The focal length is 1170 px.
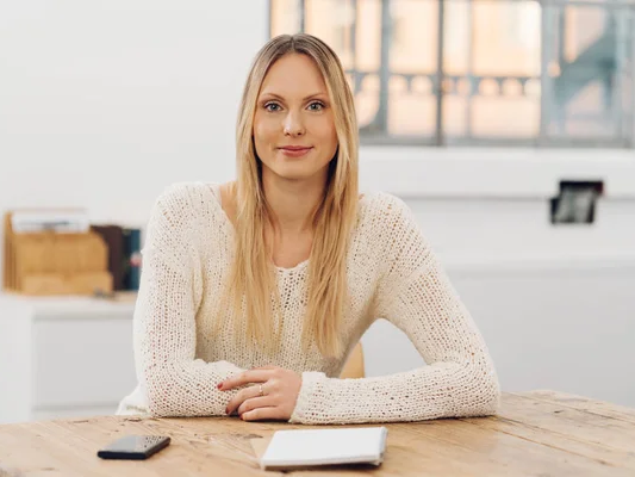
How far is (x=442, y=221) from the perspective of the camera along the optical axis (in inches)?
189

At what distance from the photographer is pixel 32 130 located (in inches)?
157

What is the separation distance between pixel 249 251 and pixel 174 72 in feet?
6.53

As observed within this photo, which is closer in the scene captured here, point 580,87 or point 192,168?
point 192,168

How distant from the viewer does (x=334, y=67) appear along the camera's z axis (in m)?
2.34

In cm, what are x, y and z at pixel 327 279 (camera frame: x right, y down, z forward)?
(2, 8, 235)

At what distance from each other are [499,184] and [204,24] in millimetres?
1423

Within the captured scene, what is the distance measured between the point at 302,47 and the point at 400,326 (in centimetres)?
60

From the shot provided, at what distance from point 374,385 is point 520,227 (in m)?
2.96

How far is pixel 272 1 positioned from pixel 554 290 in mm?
1624

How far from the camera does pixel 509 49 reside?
509cm

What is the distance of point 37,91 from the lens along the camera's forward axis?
3.99 m

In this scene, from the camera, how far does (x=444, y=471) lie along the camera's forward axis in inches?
65.2

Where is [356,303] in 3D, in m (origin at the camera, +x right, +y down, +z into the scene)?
(0.08, 0.13, 2.42)

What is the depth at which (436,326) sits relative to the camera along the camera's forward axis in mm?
2309

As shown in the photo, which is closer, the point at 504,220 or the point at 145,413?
the point at 145,413

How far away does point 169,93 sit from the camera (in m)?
4.19

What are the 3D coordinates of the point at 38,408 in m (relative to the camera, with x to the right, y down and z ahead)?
(-0.85, 0.52, 3.56)

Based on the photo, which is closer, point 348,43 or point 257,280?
point 257,280

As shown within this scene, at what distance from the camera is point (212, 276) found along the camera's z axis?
2.34m

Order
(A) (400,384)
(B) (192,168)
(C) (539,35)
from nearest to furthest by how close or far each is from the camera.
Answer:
(A) (400,384) < (B) (192,168) < (C) (539,35)

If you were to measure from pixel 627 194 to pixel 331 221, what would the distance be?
9.74 feet

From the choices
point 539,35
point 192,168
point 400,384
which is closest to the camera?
point 400,384
